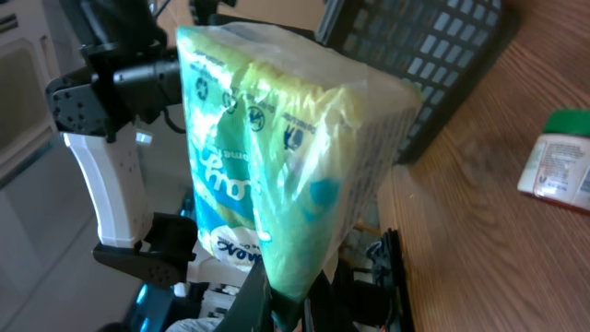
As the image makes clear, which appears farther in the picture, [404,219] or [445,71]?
[404,219]

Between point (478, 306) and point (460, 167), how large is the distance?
0.20 meters

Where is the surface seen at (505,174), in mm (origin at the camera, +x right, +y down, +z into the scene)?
(274, 13, 381)

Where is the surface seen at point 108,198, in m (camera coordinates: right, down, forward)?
(-0.249, 0.046, 0.401)

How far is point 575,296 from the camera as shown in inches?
10.55

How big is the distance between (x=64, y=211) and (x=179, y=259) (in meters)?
3.53

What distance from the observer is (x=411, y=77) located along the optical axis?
49.5cm

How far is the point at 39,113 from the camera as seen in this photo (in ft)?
9.10

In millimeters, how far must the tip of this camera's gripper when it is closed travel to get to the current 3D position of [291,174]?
49

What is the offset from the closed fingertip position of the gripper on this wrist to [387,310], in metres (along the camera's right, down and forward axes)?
(0.166, 0.218, 0.421)

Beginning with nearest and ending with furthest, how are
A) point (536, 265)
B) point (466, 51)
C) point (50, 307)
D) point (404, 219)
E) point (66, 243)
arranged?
point (536, 265), point (466, 51), point (404, 219), point (50, 307), point (66, 243)

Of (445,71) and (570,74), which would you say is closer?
(570,74)

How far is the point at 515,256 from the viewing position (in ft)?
1.09

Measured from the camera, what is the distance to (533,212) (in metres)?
0.33

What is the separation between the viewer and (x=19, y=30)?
96.90 inches

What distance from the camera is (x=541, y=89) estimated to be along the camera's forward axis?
0.37 m

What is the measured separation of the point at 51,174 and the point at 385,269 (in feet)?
11.81

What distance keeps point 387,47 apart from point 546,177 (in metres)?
0.29

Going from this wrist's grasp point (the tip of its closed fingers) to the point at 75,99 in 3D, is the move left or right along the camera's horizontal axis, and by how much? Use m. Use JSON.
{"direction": "left", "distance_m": 0.237}

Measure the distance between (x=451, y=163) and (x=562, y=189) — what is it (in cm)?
24.8

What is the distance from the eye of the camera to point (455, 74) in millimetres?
491

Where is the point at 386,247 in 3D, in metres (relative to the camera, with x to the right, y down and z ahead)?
(0.182, 0.160, 0.575)

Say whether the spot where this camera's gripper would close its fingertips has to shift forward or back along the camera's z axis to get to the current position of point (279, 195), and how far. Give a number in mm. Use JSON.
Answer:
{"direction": "back", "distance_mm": 34}

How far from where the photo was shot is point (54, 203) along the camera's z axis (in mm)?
3050

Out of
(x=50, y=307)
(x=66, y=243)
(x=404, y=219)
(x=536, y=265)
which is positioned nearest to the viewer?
(x=536, y=265)

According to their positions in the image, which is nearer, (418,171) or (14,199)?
(418,171)

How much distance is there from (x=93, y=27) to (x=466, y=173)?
1.686 ft
